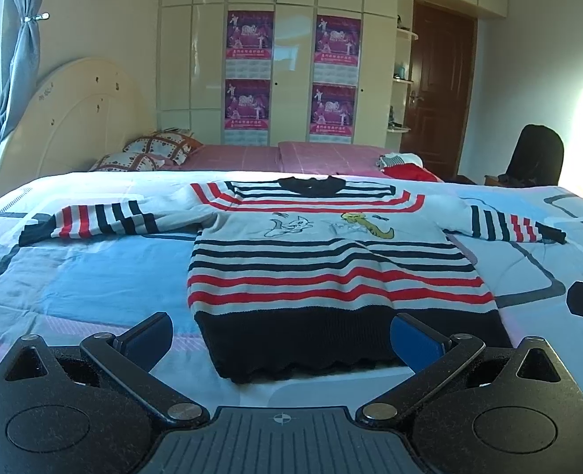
How far off is the small striped sweater at column 326, row 267 from whoever took this picture (meters)? Digits only.
Answer:
0.44
Checking: how far is point column 414, row 91 from my camera right now (meters)? Digits only.
Answer:
3.31
Is the bed at column 61, row 284 more in the foreground than point column 223, row 105? Yes or no?
Answer:
Yes
What's the depth to point column 230, row 78 (meters)? Digits only.
Answer:
2.64
How far is the small striped sweater at column 326, row 267 from the bed at column 61, row 284 (meters)? Digits only.
Answer:
0.36
Quick one: depth of point column 255, row 346 (meters)? Digits only.
Answer:
0.30
Let me know the depth of point column 112, row 101. (in meters) Digits only.
Answer:
1.65
